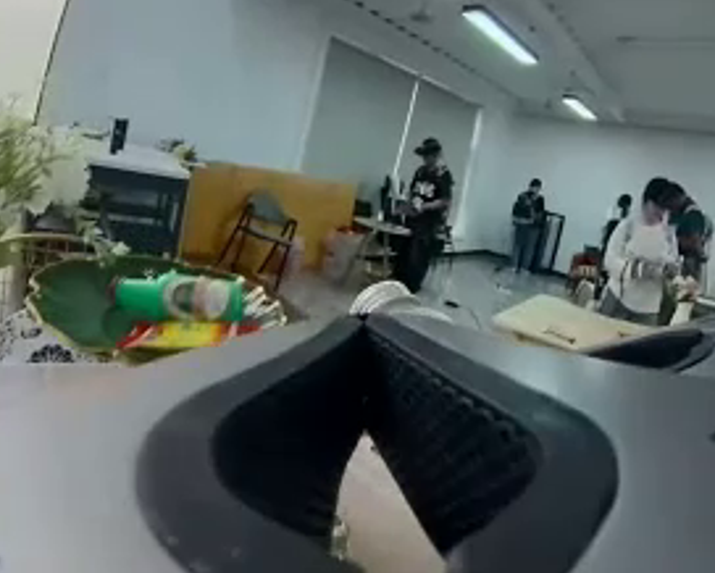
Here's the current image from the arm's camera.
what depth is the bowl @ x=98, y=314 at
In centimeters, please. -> 24.7 cm.
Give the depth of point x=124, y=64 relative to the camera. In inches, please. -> 93.9 in.
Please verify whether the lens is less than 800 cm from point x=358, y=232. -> Yes.
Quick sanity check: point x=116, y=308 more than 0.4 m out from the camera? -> No.
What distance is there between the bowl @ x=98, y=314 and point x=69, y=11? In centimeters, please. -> 316.0 cm.
